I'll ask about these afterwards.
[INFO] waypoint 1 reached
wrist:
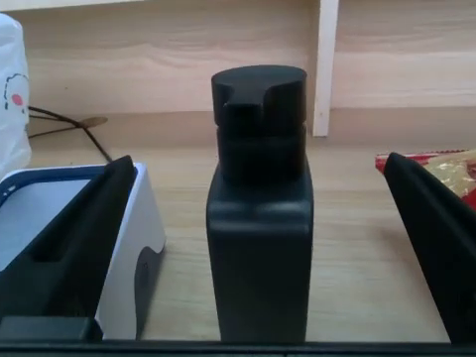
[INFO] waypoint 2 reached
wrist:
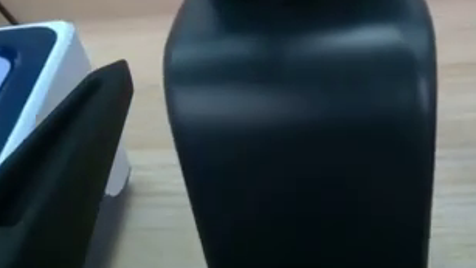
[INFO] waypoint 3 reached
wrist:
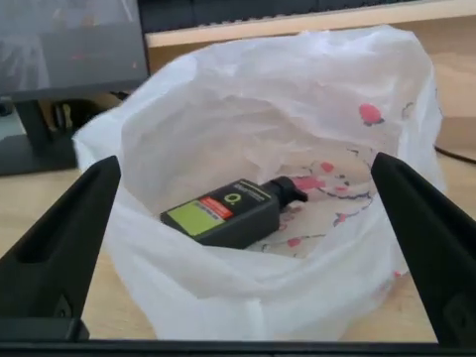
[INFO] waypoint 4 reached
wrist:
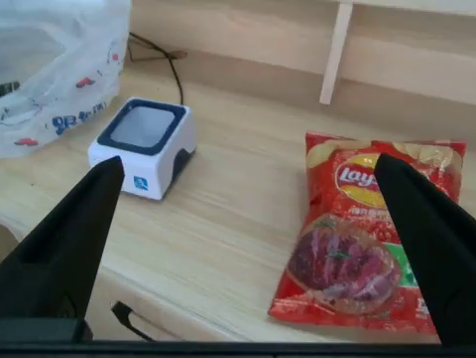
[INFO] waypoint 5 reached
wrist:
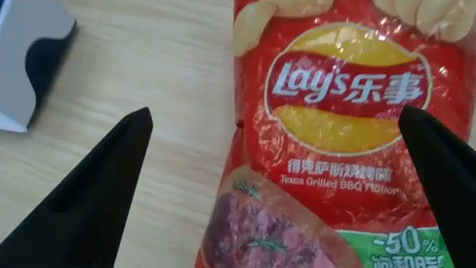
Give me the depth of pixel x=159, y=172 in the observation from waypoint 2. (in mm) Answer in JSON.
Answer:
{"result_mm": 214}
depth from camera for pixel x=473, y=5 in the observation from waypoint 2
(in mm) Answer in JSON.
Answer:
{"result_mm": 288}
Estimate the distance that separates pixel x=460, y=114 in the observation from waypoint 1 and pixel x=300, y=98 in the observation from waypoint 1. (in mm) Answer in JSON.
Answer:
{"result_mm": 420}
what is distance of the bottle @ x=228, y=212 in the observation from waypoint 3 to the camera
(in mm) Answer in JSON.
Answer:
{"result_mm": 291}
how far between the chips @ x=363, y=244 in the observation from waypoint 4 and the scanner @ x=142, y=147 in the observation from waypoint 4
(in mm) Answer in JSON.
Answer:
{"result_mm": 248}
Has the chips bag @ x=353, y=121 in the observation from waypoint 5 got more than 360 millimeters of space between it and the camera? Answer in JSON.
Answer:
{"result": false}
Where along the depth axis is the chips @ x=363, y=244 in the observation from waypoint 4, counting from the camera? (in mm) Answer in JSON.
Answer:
{"result_mm": 262}
